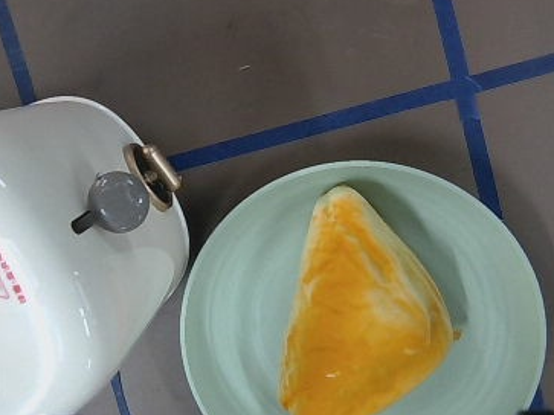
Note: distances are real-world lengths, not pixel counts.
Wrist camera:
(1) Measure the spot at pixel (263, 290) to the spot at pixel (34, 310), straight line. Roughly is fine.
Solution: 0.18 m
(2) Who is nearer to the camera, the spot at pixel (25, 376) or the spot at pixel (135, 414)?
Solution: the spot at pixel (25, 376)
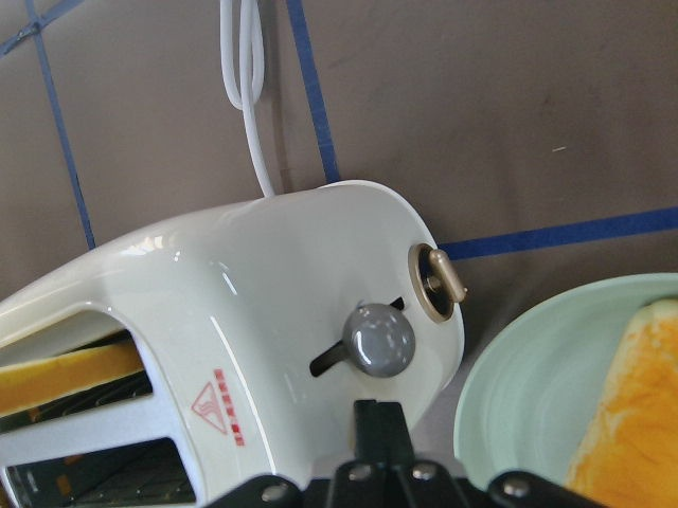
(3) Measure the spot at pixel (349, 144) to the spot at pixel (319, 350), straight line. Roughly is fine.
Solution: 0.17 m
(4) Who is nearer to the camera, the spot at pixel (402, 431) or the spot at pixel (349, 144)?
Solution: the spot at pixel (402, 431)
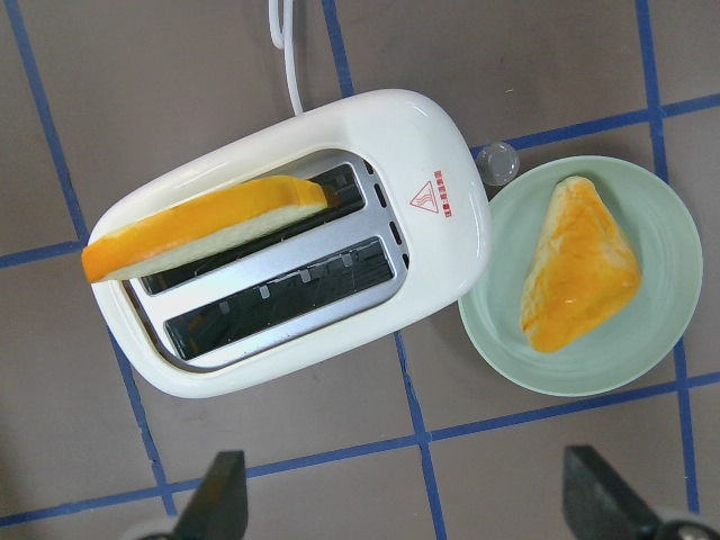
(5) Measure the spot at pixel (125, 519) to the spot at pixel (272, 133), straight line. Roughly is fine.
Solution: 0.42 m
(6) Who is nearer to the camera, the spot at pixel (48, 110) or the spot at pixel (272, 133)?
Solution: the spot at pixel (272, 133)
